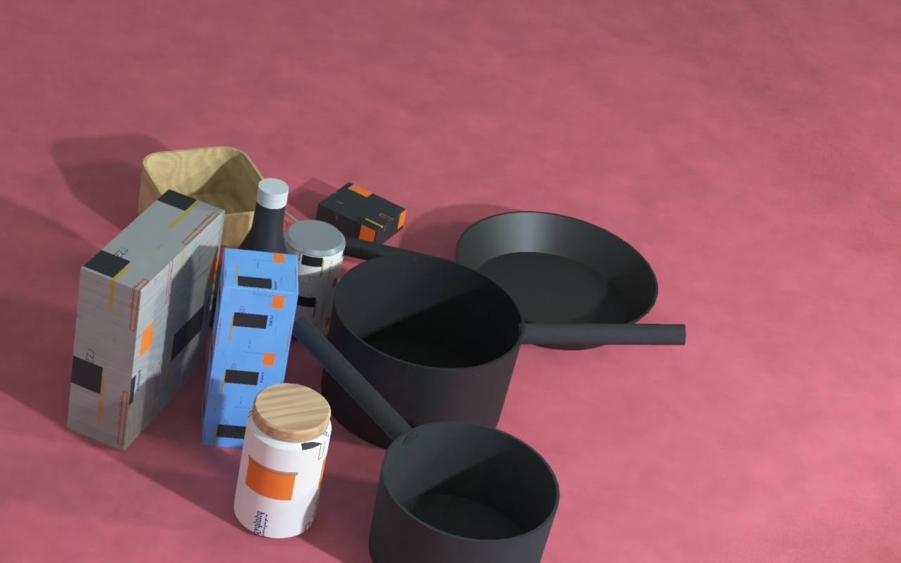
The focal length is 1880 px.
> Judging by depth only, is the jar at column 282, row 460 nearer to the viewer than the point at column 826, row 174? True or false?
true
> The point at column 696, row 104 or the point at column 278, row 502: which one is farther away from the camera?
the point at column 696, row 104
> the camera and the point at column 155, row 157 less than 90 centimetres apart? True or false?
false
> i need the depth for the point at column 300, row 264
Roughly is fine. Say it as you would aloud.
one hundred ninety-nine centimetres
> From the camera, how far is the pot at column 448, row 482? Roughly is fine. Say it as you would aloud.
one hundred eighty-seven centimetres
> Report the depth value at the box at column 247, row 339. Roughly is fine. Say it as you would aloud.
one hundred eighty-one centimetres
